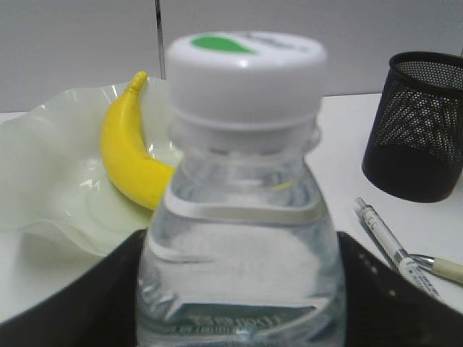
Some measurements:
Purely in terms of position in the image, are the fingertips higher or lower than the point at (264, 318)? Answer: Higher.
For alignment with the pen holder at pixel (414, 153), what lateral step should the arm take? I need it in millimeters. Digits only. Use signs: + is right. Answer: 138
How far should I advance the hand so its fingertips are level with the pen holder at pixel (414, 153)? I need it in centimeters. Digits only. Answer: 16.3
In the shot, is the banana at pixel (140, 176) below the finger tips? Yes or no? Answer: No.
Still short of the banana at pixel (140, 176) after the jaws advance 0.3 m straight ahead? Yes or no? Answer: No.
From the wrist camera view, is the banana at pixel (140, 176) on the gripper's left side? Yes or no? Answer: Yes.
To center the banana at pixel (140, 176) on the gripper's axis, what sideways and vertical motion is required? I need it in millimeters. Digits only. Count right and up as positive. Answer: [-68, -26]
